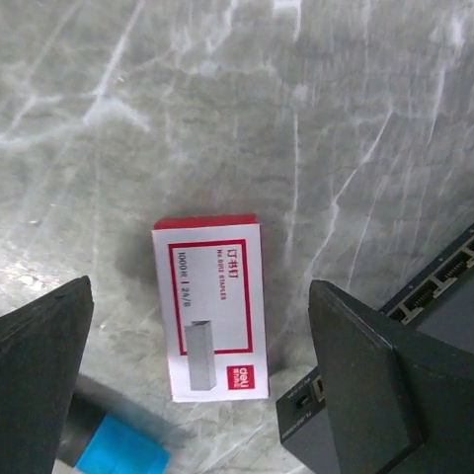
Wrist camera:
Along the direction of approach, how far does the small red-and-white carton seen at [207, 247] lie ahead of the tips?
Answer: The fingertips would draw even with the small red-and-white carton after a forward move of 0.010 m.
